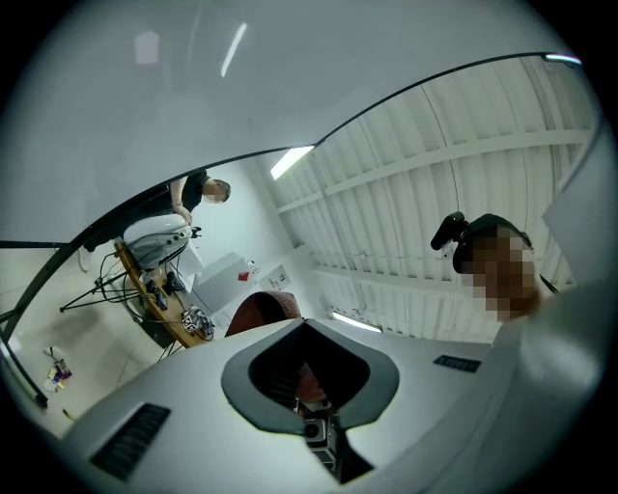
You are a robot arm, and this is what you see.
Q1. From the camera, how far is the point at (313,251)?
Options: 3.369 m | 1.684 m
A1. 3.369 m

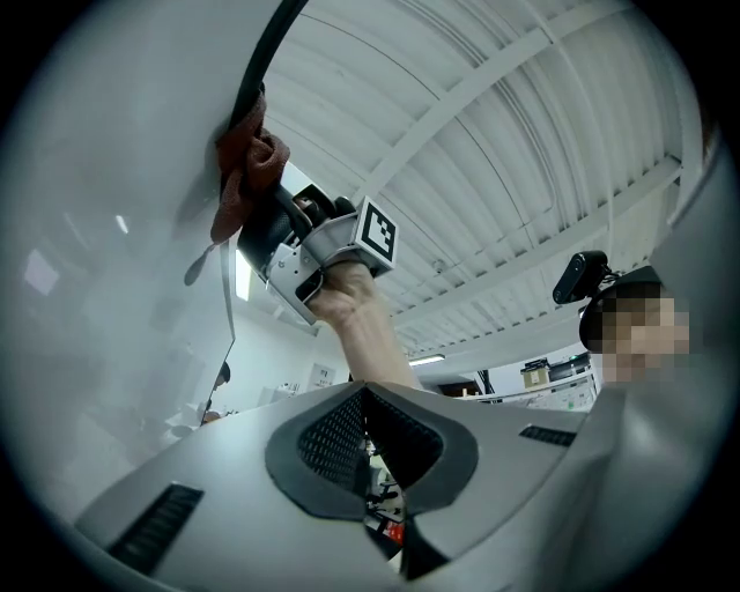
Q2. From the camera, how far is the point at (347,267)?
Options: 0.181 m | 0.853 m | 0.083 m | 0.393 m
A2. 0.181 m

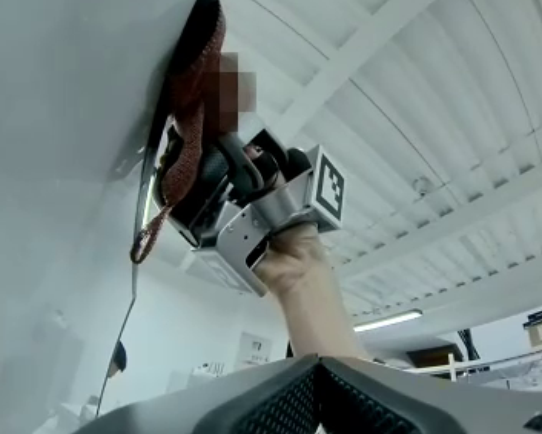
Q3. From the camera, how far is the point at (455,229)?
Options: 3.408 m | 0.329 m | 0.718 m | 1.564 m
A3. 1.564 m

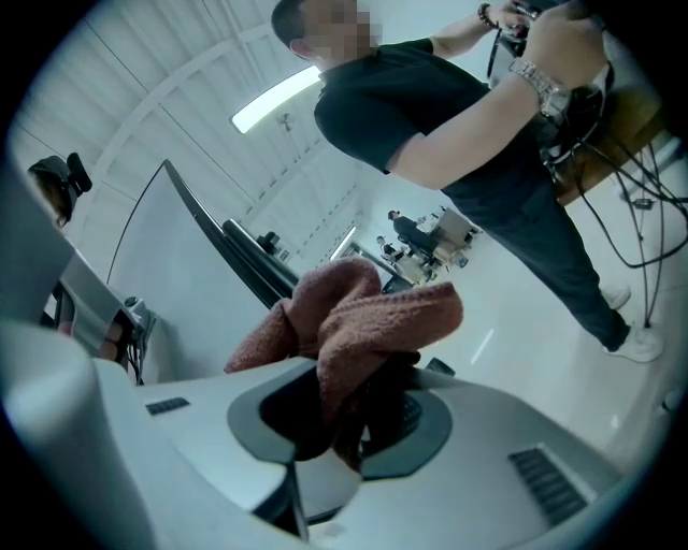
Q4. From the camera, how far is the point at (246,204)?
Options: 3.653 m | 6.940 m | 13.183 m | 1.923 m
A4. 1.923 m

